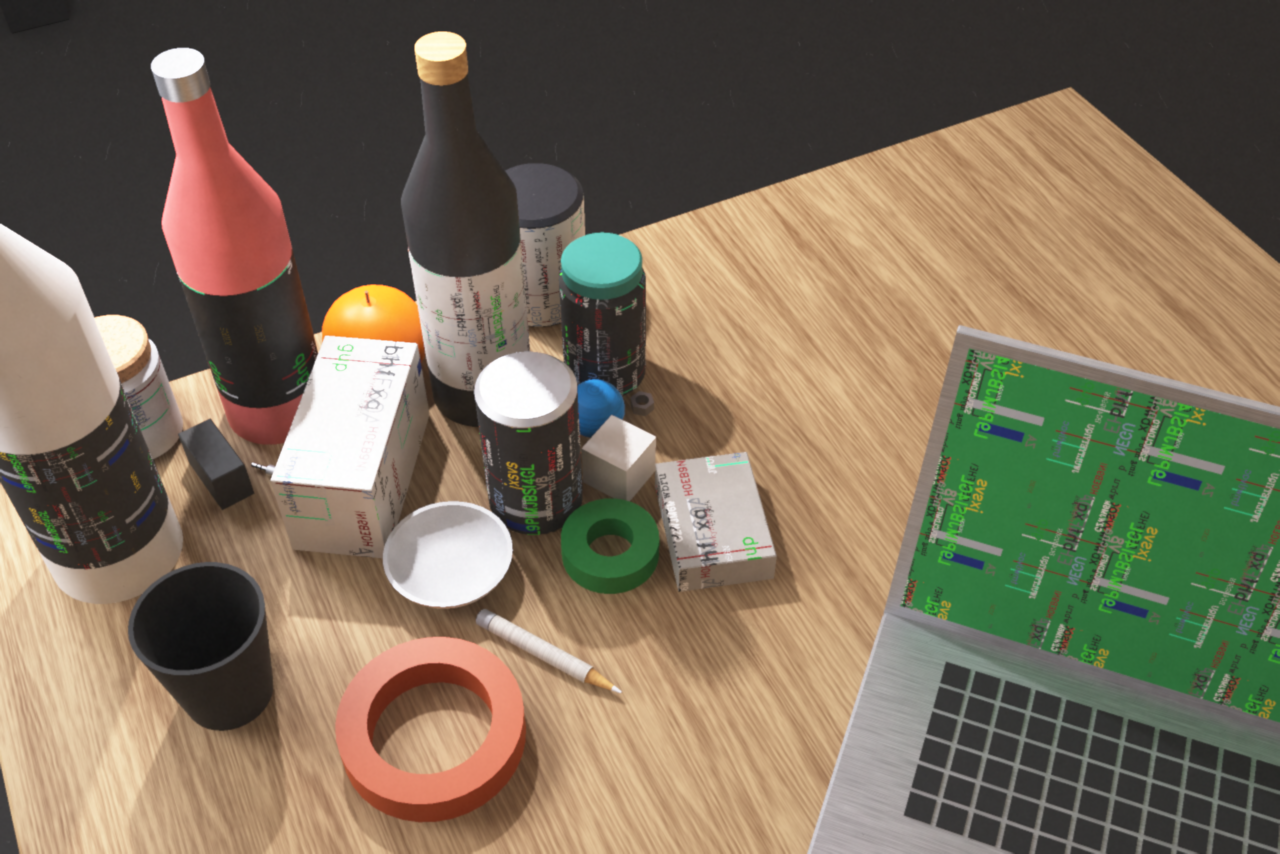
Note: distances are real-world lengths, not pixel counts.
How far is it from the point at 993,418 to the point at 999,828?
239 mm

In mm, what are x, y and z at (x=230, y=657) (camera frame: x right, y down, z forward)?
(-235, 132, 797)

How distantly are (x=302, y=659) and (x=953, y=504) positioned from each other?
0.424 meters

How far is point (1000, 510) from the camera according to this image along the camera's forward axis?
0.831 m

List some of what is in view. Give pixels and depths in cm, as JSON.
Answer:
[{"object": "box", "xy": [352, 447], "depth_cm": 91.3}, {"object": "bowl", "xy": [447, 554], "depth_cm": 94.5}]

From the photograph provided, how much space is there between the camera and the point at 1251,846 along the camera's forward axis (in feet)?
2.621

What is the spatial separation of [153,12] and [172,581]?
2236mm

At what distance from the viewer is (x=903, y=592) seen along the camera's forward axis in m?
0.892

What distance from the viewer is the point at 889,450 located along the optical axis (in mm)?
1012

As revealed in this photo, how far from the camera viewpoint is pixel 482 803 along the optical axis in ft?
2.715

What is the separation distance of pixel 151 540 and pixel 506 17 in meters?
2.040

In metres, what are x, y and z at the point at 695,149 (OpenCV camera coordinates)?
(0.099, -0.494, 2.471)

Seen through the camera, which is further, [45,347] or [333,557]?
[333,557]

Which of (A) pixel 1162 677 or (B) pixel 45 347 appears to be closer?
(B) pixel 45 347

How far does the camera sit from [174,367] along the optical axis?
2.118 m

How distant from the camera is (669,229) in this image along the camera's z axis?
1.172 m

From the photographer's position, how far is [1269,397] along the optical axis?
1046mm

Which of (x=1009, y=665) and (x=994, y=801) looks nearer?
(x=994, y=801)
